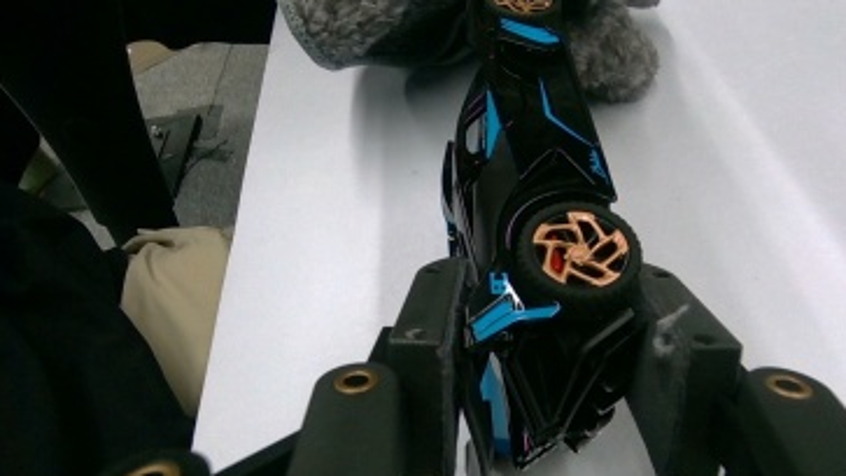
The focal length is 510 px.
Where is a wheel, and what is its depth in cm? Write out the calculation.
Position in the image: (579, 255)
Edges: (516, 259), (639, 259)
Size in pixels = 639 - 516 = 123 px
Actual size ≈ 1.9 cm
Distance = focal length · actual size / size in pixels = 510 · 1.9 / 123 = 7.9 cm
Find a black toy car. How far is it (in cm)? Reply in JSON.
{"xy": [537, 232], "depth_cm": 8.0}
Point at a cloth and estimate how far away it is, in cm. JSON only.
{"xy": [173, 278], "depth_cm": 28.3}
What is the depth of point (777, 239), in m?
0.171
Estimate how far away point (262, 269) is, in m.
0.171
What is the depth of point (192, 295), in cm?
27.7
